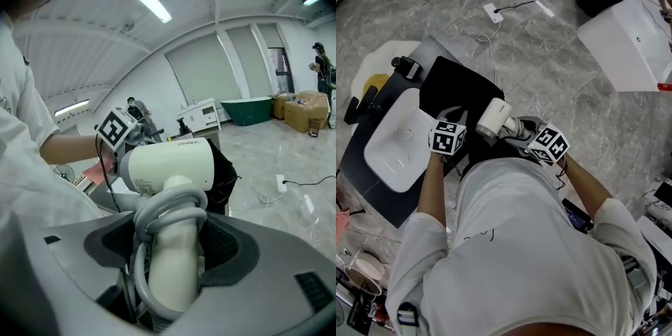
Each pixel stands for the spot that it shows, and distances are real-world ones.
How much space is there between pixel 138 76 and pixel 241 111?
321.3 cm

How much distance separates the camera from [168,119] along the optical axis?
308.9 centimetres

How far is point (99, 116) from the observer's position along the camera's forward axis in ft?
12.962

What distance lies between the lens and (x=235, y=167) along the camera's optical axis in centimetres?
120.4

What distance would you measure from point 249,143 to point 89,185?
5026 millimetres

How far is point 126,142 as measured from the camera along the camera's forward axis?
0.194m

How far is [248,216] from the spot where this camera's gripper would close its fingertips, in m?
1.023

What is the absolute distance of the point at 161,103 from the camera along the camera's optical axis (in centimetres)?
284.5

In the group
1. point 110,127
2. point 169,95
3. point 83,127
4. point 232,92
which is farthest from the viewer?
point 83,127

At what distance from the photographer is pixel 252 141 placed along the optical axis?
1.382m

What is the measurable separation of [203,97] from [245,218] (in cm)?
303.0

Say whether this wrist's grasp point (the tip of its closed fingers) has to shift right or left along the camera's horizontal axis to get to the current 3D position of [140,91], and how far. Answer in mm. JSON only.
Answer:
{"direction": "left", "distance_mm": 920}

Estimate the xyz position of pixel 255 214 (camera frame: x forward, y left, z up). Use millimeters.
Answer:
(680, -786, -427)

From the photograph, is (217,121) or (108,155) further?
(217,121)

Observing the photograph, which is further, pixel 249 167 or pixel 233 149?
pixel 233 149

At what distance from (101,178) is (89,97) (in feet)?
12.028

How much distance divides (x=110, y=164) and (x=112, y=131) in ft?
4.905

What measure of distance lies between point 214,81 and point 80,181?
5.656 metres

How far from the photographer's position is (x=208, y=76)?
1.978 metres

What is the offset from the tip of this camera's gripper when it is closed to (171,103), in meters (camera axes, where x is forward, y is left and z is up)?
(2.630, -0.133, 2.050)

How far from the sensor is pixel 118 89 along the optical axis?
288.8cm

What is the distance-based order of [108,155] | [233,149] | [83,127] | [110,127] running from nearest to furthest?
[110,127] → [108,155] → [233,149] → [83,127]

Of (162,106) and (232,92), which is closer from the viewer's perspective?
(232,92)

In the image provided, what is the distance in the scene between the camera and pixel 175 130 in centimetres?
325.1

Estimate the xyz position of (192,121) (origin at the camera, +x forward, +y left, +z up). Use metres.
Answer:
(2.403, -0.642, 1.207)

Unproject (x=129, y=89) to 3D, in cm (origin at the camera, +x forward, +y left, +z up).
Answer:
(280.1, 136.8, 277.3)

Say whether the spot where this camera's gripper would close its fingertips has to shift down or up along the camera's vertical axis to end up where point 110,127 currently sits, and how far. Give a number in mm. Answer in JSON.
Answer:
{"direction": "up", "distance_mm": 128}
